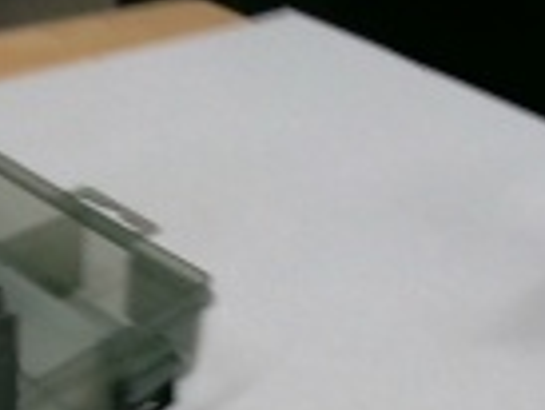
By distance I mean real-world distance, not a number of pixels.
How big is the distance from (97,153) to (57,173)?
0.099 ft

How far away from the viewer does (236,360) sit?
13.05 inches

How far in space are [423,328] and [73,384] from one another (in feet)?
0.536

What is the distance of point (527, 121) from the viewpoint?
1.908 ft

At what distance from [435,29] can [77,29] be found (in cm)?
43.1

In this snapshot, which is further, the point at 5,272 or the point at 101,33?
the point at 101,33

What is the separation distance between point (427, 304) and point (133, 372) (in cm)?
15.8

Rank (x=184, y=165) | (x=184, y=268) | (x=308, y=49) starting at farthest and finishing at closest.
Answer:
(x=308, y=49), (x=184, y=165), (x=184, y=268)

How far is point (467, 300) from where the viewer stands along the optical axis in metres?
0.390

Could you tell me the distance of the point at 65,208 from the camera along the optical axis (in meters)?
0.339

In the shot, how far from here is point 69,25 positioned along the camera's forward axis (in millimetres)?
646

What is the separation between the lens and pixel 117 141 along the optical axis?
467 millimetres

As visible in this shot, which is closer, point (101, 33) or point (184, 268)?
point (184, 268)

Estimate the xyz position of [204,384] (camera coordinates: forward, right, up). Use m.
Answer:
(0.318, -0.025, -0.066)

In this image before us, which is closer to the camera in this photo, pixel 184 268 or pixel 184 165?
pixel 184 268

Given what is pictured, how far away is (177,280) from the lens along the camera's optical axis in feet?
1.025

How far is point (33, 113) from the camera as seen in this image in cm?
48.2

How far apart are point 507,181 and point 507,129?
0.243ft

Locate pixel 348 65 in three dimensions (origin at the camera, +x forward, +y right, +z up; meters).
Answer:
(0.613, 0.054, 0.096)

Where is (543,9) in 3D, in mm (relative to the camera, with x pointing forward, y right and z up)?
(824, 258, 185)

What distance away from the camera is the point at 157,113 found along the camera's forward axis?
0.506 meters

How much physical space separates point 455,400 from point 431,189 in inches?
6.80

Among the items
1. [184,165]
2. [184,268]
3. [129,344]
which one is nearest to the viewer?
[129,344]
